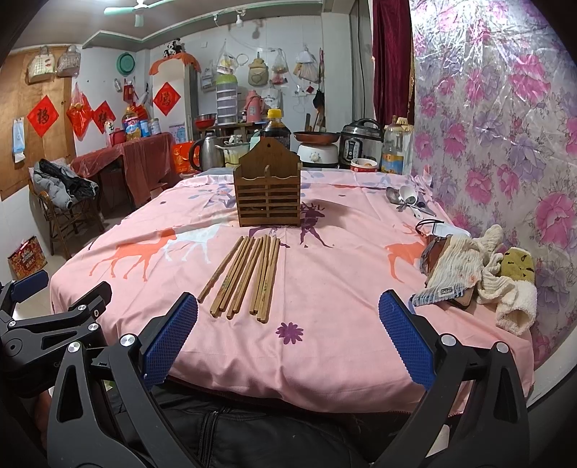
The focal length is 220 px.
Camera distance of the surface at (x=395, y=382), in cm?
18.0 cm
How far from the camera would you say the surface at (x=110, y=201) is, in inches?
78.2 in
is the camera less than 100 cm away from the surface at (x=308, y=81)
No
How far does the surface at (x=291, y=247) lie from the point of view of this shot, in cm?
43.0 cm
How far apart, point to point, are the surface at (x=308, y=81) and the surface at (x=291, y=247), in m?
2.523 m
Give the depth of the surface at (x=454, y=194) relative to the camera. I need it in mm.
544 mm
